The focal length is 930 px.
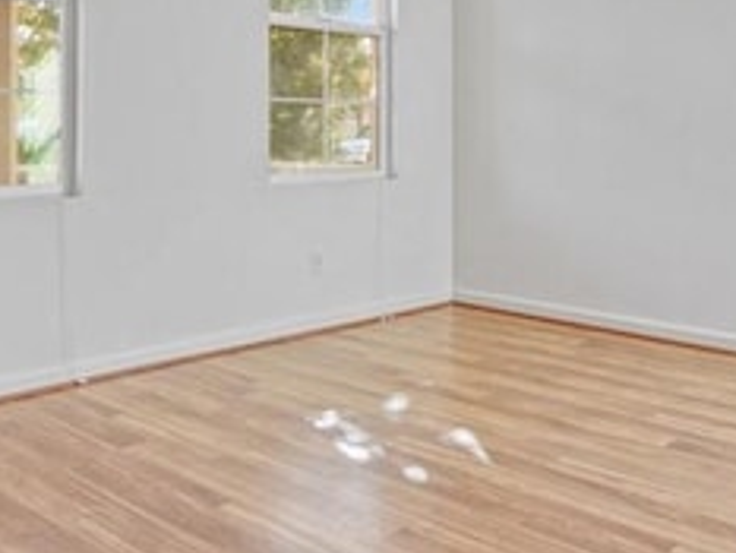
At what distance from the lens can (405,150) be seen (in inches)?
204

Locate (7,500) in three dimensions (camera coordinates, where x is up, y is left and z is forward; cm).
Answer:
(-58, 95, 279)

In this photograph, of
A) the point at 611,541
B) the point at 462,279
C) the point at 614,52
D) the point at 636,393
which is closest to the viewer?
the point at 611,541

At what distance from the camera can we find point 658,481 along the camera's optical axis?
2729 mm

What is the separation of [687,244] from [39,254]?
284 centimetres

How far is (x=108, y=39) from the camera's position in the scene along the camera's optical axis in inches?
152

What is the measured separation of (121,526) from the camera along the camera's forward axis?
2588 millimetres

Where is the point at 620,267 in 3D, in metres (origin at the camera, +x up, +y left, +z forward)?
(0.06, -1.29, 4.66)

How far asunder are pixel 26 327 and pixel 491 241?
251cm

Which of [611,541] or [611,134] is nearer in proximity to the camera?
[611,541]

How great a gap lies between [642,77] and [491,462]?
236cm

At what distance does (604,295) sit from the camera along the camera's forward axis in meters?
4.75

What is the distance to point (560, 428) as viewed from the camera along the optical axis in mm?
3243

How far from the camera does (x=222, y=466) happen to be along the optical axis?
299 centimetres

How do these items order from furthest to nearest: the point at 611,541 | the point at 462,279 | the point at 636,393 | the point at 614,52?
the point at 462,279 > the point at 614,52 > the point at 636,393 > the point at 611,541

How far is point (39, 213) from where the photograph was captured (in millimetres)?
3805

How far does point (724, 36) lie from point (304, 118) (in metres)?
2.09

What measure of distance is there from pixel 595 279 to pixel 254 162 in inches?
71.8

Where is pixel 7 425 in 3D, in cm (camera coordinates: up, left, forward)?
(-47, 120, 346)

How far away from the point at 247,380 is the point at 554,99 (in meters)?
2.18

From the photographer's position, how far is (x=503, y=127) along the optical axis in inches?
202

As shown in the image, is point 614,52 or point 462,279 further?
point 462,279
